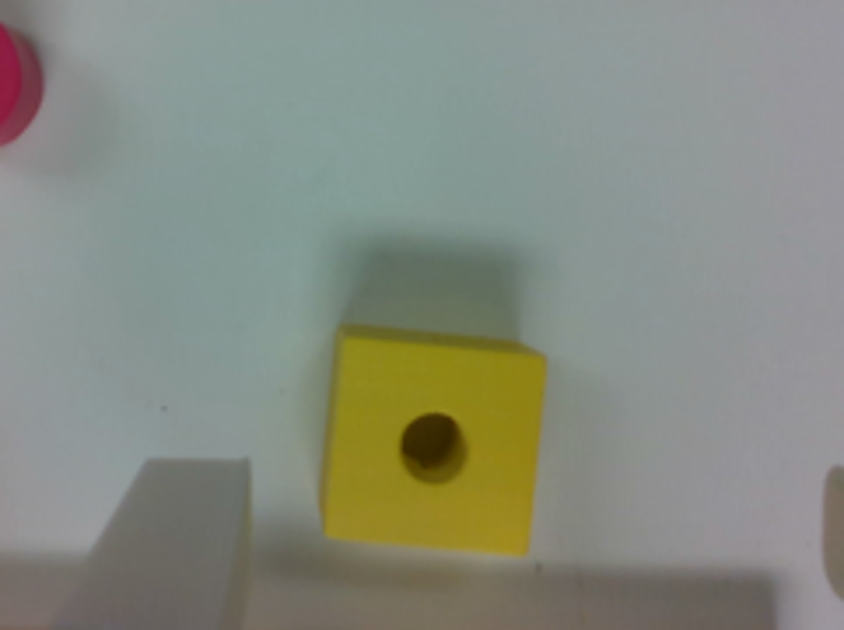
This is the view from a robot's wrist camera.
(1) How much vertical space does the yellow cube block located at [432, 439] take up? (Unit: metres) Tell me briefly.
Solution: It's 0.032 metres tall.
